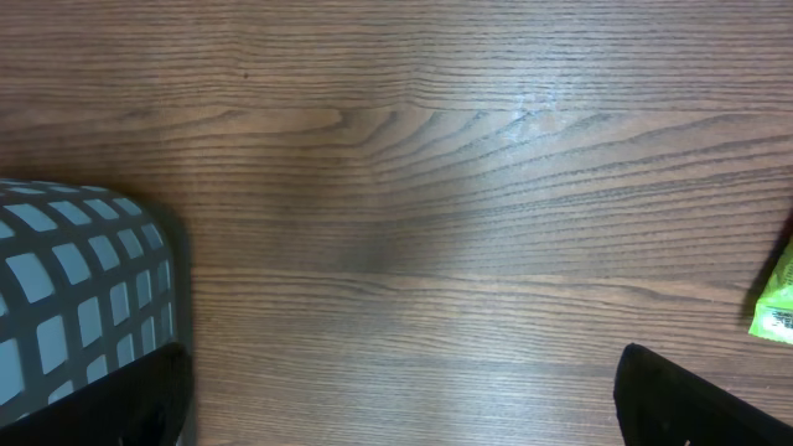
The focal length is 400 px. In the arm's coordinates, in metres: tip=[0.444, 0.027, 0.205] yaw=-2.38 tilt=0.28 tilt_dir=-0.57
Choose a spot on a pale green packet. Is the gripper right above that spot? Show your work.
Pale green packet: at (772, 323)
Spot straight below the gripper: (416, 218)
Offset right in the image ≈ 0.244 m
Offset up in the image ≈ -0.063 m
Image right, in the arm's axes = (cos(yaw), sin(yaw)) = (cos(-2.38), sin(-2.38)) = (-0.724, -0.690)
Image up, in the arm's axes = (-sin(yaw), cos(yaw)) = (0.690, -0.724)
Move = offset right · image right + offset up · image up = 0.244 · (-0.724, -0.690) + (-0.063) · (0.690, -0.724) = (-0.220, -0.123) m
New position = tip + move = (0.444, 0.027) + (-0.220, -0.123) = (0.224, -0.096) m
Distance to move = √((-0.220)² + (-0.123)²) = 0.252 m
Lined up (within 0.02 m)? 0.252 ≥ 0.02, so no
